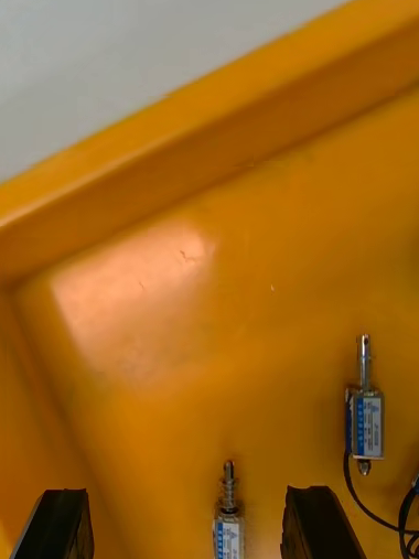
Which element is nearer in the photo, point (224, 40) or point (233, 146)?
point (233, 146)

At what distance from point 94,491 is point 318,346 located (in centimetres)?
13.1

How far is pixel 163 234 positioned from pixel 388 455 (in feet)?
0.489

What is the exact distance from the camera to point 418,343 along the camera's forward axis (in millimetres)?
201

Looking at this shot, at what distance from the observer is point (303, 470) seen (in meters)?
0.205

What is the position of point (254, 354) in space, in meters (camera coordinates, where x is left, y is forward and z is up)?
(-0.021, 0.207, -0.036)

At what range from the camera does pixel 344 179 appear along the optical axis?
0.671 ft

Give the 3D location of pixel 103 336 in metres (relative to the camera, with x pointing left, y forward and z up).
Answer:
(0.053, 0.213, -0.029)

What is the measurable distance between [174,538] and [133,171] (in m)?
0.176

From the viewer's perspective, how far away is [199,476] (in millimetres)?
208

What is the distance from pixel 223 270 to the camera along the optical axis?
20.9cm

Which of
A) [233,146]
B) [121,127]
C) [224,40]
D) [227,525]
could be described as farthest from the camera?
[224,40]

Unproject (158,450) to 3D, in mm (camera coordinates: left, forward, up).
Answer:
(25, 210, -85)

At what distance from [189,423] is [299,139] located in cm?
14.4

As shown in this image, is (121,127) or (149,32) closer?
(121,127)

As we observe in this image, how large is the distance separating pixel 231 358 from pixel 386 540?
11.2 centimetres

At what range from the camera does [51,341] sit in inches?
8.46

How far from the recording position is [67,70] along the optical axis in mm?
219

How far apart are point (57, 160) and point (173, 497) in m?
0.165

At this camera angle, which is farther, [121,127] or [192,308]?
[192,308]

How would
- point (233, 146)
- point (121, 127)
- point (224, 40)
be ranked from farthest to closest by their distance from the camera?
point (224, 40), point (233, 146), point (121, 127)

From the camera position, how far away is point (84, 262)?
8.43 inches

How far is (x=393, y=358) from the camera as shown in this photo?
0.662 ft
